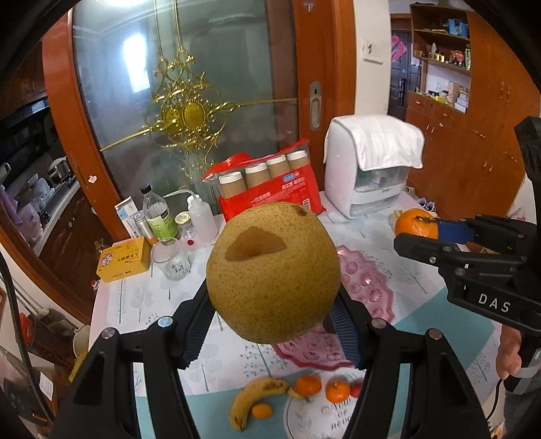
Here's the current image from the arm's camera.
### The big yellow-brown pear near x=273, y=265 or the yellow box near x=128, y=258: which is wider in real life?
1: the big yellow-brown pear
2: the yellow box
2

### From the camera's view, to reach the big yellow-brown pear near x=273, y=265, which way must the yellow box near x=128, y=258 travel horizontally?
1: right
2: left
1

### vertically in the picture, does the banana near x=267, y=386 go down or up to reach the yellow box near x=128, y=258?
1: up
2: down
1

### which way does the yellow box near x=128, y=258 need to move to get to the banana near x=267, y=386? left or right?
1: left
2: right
2

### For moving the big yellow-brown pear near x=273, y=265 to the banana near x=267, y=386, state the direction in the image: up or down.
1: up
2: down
2

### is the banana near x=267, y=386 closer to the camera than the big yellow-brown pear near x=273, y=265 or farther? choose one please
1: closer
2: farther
2

